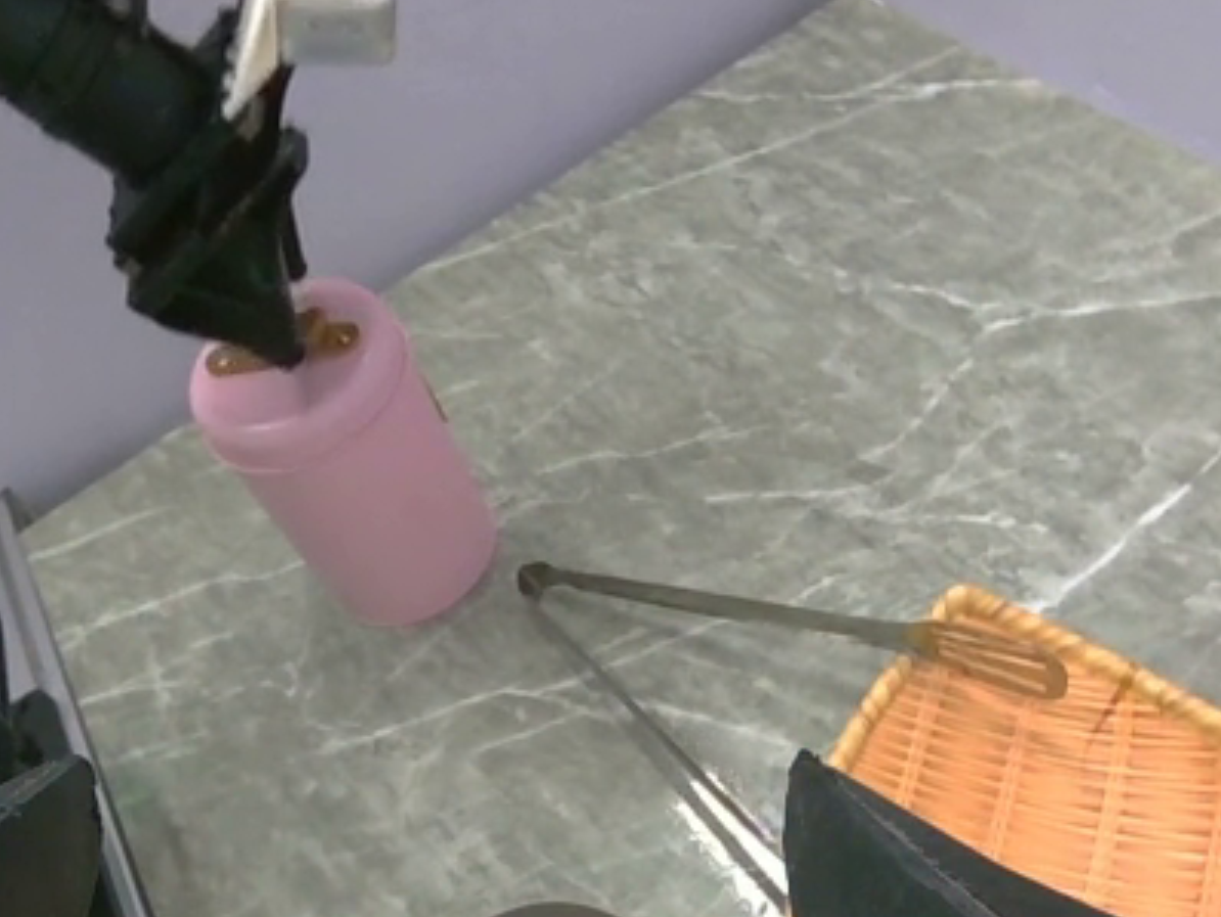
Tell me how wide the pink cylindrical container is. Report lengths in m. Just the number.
0.099
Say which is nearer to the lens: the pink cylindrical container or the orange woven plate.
orange woven plate
